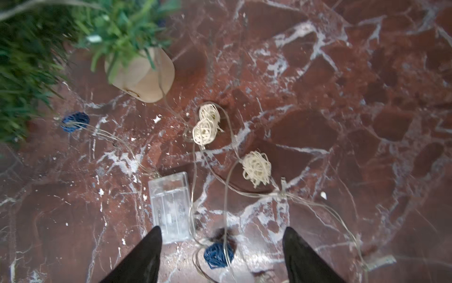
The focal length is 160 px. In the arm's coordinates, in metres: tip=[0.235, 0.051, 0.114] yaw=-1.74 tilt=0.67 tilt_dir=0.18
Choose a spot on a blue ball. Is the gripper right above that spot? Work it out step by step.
Blue ball: pixel (218, 254)
Where the gripper would land: (244, 200)
Offset right in the picture ≈ -0.027 m
Offset up in the picture ≈ -0.053 m
Picture right, in the arm's axes = (cos(yaw), sin(yaw)) = (cos(-1.74), sin(-1.74)) = (-0.168, -0.986)
Picture up, in the arm's axes = (-sin(yaw), cos(yaw)) = (0.986, -0.168)
Move = offset right × picture right + offset up × picture up = -0.027 × (-0.168, -0.986) + (-0.053) × (0.986, -0.168) = (-0.048, 0.036) m
Goal = tip + move = (0.235, 0.051) + (-0.048, 0.036) = (0.187, 0.087) m
Distance to move = √((-0.048)² + 0.036²) = 0.060 m
Lined up (within 0.02 m)? 0.060 ≥ 0.02, so no
